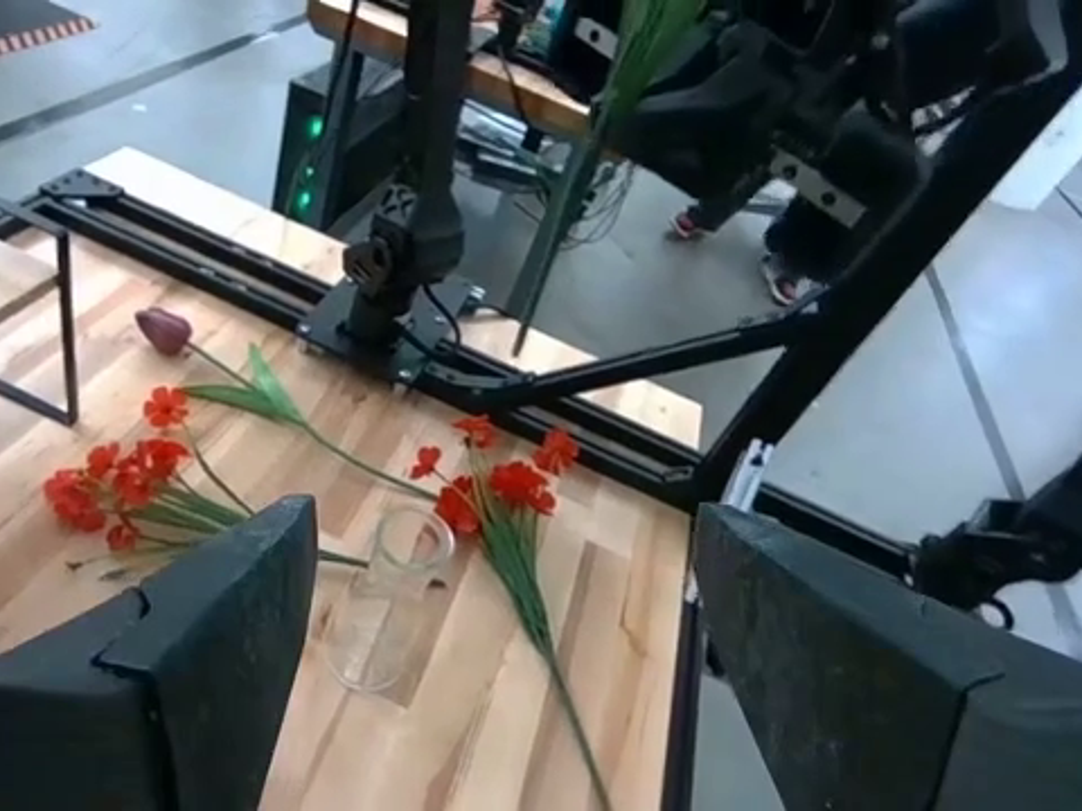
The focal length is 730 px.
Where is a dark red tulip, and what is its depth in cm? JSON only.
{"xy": [163, 332], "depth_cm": 65.4}
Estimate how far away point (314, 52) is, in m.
3.558
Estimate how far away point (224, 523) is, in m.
0.534
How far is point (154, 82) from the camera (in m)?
2.874
